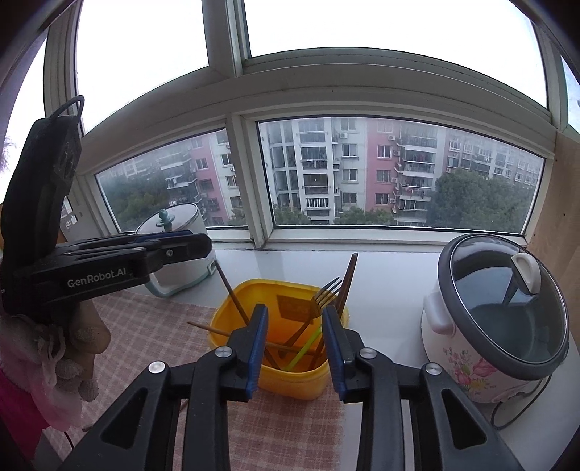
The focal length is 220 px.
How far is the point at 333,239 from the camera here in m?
0.549

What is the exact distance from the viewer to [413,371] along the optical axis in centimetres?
7.1

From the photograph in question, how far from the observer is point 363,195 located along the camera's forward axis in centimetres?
51.3

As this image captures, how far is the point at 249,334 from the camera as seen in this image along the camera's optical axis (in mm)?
98

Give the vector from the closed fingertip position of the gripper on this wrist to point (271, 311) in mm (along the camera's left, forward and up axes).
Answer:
(31, 179, -48)

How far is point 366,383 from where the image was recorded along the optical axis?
6.9cm

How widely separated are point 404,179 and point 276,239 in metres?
0.358

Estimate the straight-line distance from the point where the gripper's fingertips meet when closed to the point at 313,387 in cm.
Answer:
15.2

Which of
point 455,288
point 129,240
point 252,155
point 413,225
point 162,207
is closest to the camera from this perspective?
point 129,240

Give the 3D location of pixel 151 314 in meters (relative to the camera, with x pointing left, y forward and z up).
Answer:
(0.322, 0.423, -0.143)

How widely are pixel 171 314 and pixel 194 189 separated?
35.0cm

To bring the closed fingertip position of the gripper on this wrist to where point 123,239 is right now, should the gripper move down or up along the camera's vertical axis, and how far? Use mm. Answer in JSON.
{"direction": "up", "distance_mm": 46}

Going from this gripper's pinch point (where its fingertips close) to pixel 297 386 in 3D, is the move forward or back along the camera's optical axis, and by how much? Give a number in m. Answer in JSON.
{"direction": "forward", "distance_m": 0.076}

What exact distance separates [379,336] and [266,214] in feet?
1.268

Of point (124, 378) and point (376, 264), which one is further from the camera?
point (376, 264)

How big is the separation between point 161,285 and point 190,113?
0.381 meters

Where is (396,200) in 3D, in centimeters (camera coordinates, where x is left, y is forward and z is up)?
(-25.9, 50.1, 12.7)

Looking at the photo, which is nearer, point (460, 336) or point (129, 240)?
point (129, 240)

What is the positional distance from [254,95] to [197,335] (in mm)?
471

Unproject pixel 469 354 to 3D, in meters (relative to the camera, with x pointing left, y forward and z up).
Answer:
(-0.202, 0.173, -0.116)

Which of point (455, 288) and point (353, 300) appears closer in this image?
point (455, 288)

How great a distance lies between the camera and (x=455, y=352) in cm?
19.8

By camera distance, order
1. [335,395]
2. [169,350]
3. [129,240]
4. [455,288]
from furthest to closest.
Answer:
[169,350], [335,395], [455,288], [129,240]

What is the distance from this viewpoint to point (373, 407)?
5.4cm

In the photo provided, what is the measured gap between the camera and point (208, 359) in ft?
0.244

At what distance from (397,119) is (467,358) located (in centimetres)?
45.2

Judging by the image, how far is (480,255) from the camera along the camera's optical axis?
25.7cm
